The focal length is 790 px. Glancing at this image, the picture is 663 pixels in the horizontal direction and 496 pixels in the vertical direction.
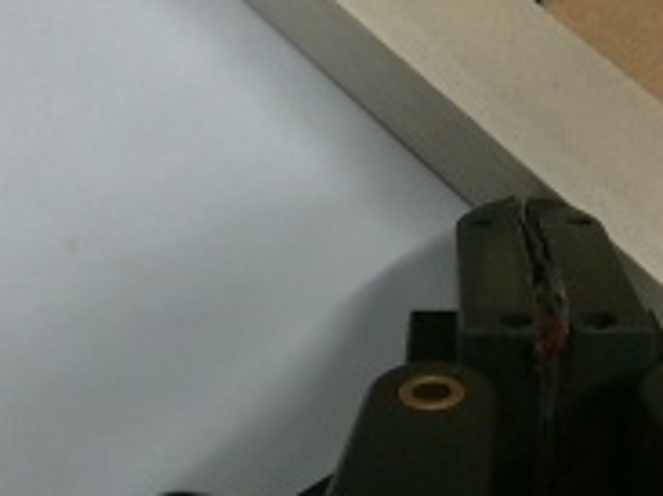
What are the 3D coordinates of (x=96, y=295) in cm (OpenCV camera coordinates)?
(-3.4, 0.7, 12.3)

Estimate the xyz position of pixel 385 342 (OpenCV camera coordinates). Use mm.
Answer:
(8, 14, 115)

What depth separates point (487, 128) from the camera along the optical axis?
110mm

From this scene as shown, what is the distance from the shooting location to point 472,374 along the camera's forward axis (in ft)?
0.24

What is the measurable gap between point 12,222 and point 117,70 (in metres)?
0.03

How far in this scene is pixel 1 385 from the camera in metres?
0.12

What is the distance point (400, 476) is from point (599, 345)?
0.03 m

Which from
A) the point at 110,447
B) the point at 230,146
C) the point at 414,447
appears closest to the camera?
the point at 414,447

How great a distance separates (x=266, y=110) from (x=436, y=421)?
0.273ft

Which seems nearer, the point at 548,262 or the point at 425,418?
the point at 425,418

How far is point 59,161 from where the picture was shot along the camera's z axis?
0.13 m

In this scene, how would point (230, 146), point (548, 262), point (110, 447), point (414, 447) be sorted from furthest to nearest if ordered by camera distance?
1. point (230, 146)
2. point (110, 447)
3. point (548, 262)
4. point (414, 447)

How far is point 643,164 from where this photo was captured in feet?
0.37

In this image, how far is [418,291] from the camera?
0.11 meters

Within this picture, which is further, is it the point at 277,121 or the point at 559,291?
the point at 277,121

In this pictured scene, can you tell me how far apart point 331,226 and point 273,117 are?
0.076 feet

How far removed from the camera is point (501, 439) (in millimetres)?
79

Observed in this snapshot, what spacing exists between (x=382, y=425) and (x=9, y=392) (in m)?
0.07

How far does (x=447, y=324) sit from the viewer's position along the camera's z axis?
0.295ft

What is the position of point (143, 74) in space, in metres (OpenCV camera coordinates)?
(-0.031, -0.030, 0.141)

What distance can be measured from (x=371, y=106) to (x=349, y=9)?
0.02 m

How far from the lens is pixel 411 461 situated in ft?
0.21
